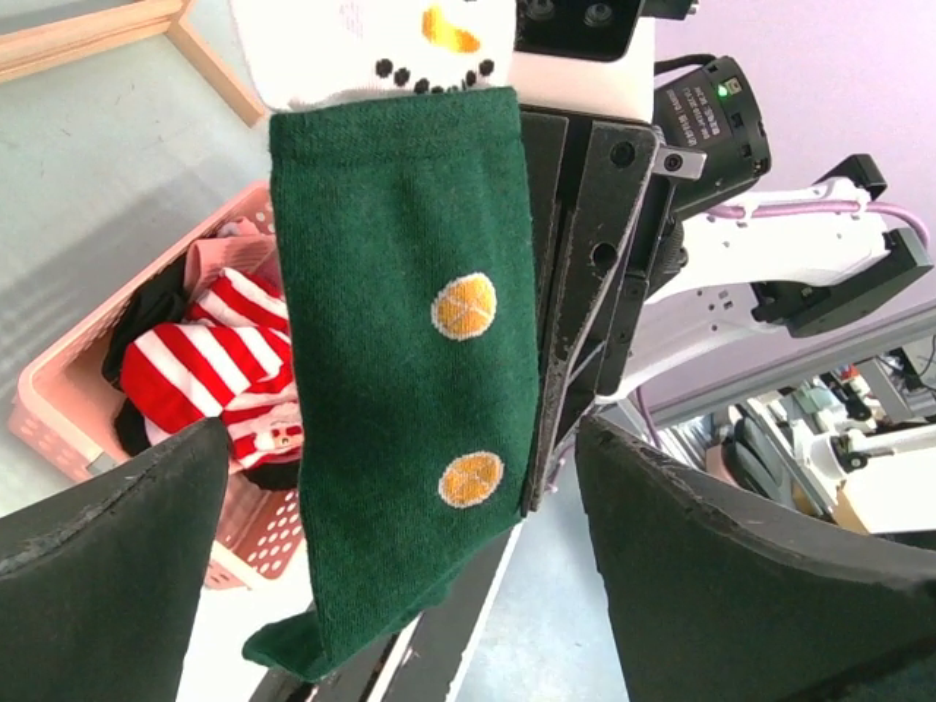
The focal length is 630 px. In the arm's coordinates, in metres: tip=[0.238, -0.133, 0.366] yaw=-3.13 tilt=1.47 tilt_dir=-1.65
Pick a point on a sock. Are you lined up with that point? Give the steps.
Sock: at (337, 51)
Spot straight below the gripper: (400, 428)
Error right in the image ~ -0.050 m
Error up in the image ~ 0.045 m
Image right, in the arm's axes = (cos(yaw), sin(yaw)) = (cos(-3.13), sin(-3.13)) = (-1.000, -0.012)
Image up, in the arm's axes = (-sin(yaw), cos(yaw)) = (0.012, -1.000)
Move = error right * image right + error up * image up = -0.050 * (-1.000, -0.012) + 0.045 * (0.012, -1.000) = (0.051, -0.044) m
New position = tip + move = (0.238, -0.133) + (0.051, -0.044) = (0.289, -0.177) m
Distance to move = sqrt(0.051**2 + (-0.044)**2) = 0.067 m
Lined up (within 0.02 m)? 0.067 >= 0.02, so no
